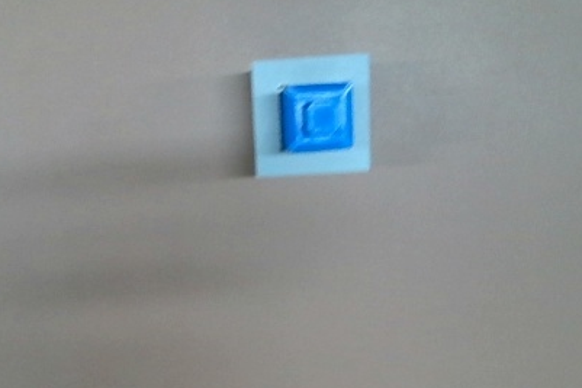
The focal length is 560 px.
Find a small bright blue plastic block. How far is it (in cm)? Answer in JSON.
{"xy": [318, 108], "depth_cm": 42.3}
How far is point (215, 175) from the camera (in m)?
0.535
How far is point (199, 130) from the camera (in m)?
0.528
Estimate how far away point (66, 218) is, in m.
0.550
